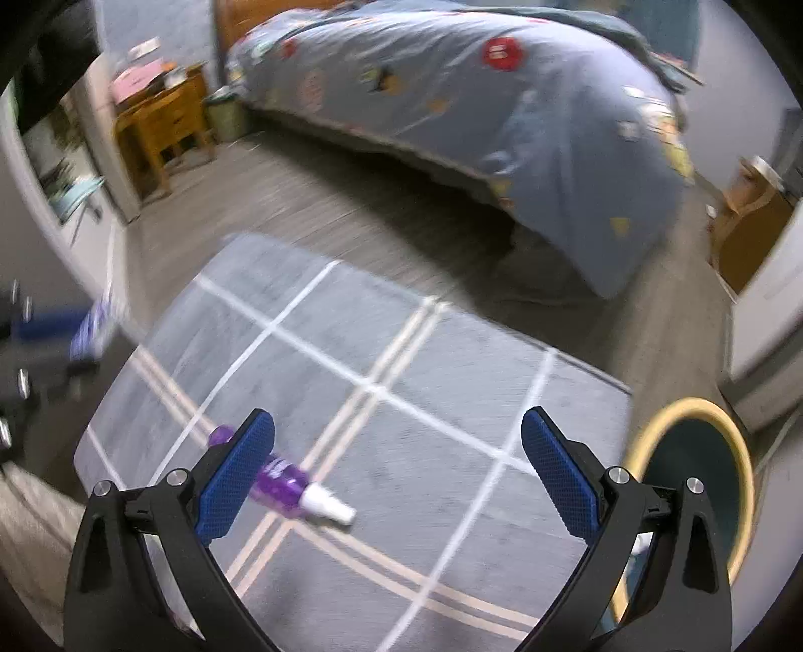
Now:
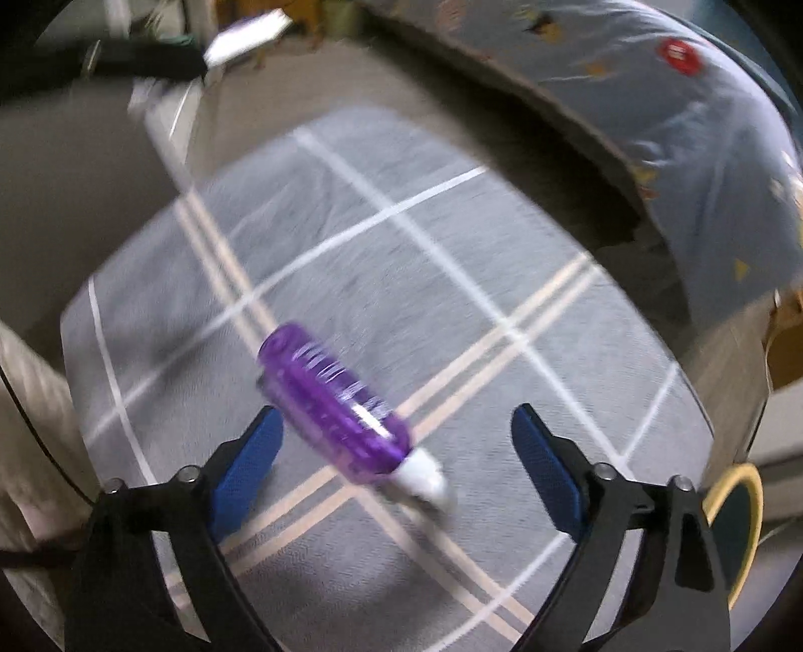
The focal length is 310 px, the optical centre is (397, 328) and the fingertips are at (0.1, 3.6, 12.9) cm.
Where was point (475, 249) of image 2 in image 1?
[334, 333]
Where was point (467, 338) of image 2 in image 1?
[338, 402]
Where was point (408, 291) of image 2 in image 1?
[292, 382]
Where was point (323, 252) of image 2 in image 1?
[234, 371]
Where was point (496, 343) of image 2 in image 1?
[360, 399]
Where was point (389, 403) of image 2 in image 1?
[292, 462]
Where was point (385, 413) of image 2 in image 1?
[283, 467]
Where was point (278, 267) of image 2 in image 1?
[209, 390]
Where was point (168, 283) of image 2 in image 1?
[144, 418]
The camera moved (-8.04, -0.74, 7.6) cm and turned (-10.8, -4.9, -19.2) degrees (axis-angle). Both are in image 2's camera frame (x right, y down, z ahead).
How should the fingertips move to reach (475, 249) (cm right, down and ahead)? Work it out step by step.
Match in image 1: (334, 333)
Lens distortion: small
With the camera's turn undone = (334, 333) rotated by (10.8, 4.9, 19.2) degrees = (371, 259)
Disparity in x = 371 − 475 = -104 px
Pixels from centre = 371 − 397 = -26 px
Depth = (focal length × move right − pixels from centre × move ahead) / disparity = (310 × (-8.04) − (-26) × 7.6) / (-104) = (-2492.4 − (-197.6)) / (-104) = -2294.8 / (-104) = 22.1 cm
Right of the camera ≈ 5.8 cm
Down from the camera ≈ -5.9 cm
From the fingertips = (right, down, depth) − fingertips = (5.8, -5.9, 22.1) − (0.1, 3.6, 12.9) = (5.7, -9.5, 9.2) cm
Would closing now pinch that exact spot? no
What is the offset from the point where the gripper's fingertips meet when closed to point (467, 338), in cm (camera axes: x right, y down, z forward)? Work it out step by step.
Match in image 1: (338, 402)
Lens distortion: small
With the camera's turn undone = (338, 402) rotated by (10.8, 4.9, 19.2) degrees = (355, 324)
Disparity in x = 355 − 467 = -112 px
Pixels from centre = 355 − 397 = -42 px
Depth = (focal length × move right − pixels from centre × move ahead) / disparity = (310 × (-8.04) − (-42) × 7.6) / (-112) = (-2492.4 − (-319.2)) / (-112) = -2173.2 / (-112) = 19.4 cm
Right of the camera = (x − centre x) × depth / focal length = (467 − 397) × 19.4 / 310 = 4.4 cm
Down from the camera = (y − centre y) × depth / focal length = (338 − 328) × 19.4 / 310 = 0.6 cm
From the fingertips = (right, down, depth) − fingertips = (4.4, 0.6, 19.4) − (0.1, 3.6, 12.9) = (4.3, -3.0, 6.5) cm
Would closing now pinch that exact spot? no
